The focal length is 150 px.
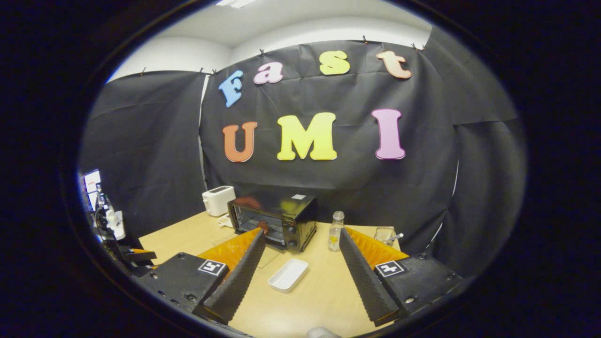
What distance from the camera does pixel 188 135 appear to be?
0.931 m

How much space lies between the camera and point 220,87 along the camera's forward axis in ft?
3.322

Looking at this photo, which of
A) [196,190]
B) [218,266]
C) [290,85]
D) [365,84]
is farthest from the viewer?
[196,190]

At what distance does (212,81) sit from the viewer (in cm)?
104.3

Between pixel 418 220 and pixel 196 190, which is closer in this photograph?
pixel 418 220

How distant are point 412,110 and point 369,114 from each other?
0.272 metres

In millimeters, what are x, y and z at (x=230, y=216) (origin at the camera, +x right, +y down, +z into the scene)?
(-322, 224, 606)

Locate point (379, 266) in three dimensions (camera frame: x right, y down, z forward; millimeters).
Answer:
(47, 65, 65)

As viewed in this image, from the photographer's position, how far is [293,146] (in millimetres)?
908

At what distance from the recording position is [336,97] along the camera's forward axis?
2.519 feet

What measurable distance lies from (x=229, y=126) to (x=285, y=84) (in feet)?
1.806

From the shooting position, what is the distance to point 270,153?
945 mm

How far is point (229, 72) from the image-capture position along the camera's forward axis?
3.161ft

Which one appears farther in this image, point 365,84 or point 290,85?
point 290,85

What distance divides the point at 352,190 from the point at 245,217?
58.3 centimetres

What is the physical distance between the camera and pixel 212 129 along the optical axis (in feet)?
3.599

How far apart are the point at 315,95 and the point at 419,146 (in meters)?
0.698

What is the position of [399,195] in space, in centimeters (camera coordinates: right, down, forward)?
(54.6, 14.3, 70.1)

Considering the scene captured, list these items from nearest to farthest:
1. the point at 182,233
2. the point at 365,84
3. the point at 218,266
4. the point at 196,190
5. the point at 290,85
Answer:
the point at 218,266, the point at 182,233, the point at 365,84, the point at 290,85, the point at 196,190

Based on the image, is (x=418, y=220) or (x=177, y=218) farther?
(x=177, y=218)

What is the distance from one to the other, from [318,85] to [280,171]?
2.208 ft

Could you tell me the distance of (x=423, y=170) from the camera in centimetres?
62.8

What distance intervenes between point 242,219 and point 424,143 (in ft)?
3.438
